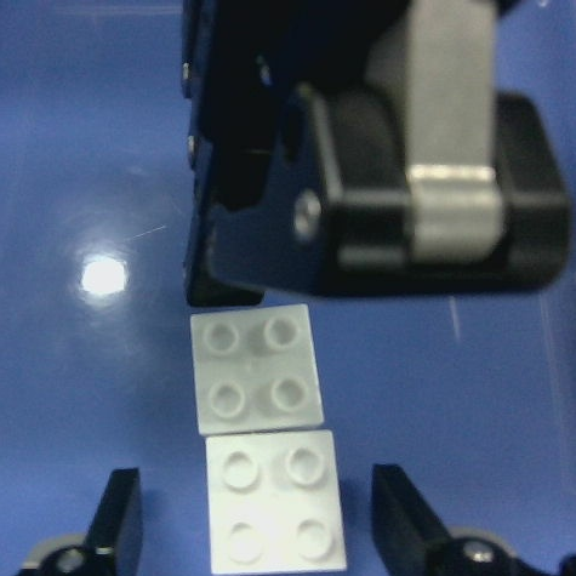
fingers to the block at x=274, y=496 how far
I'd put it at 2.6 centimetres.
